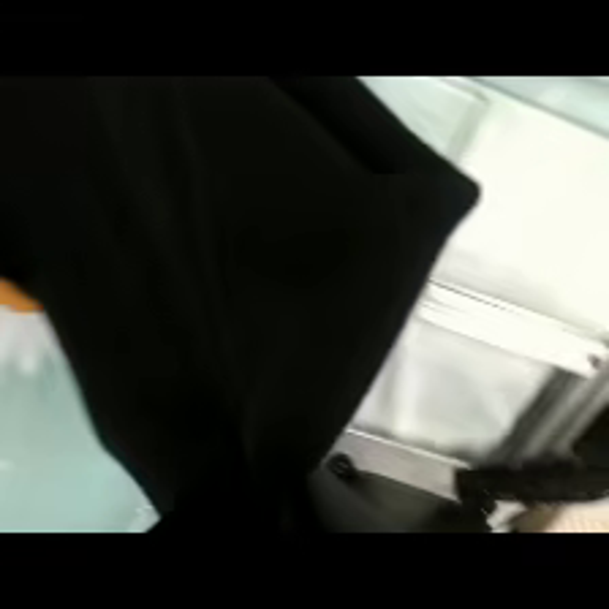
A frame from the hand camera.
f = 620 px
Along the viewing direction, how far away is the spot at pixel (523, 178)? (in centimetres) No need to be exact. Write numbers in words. thirty-five centimetres
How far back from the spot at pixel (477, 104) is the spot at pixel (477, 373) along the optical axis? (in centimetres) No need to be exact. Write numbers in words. seven centimetres
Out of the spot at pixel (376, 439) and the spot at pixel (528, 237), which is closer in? the spot at pixel (528, 237)
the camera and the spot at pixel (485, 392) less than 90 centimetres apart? yes
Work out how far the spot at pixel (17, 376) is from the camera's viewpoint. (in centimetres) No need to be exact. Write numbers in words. forty-two centimetres
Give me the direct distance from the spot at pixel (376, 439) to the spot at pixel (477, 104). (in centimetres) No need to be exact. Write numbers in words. twenty-two centimetres
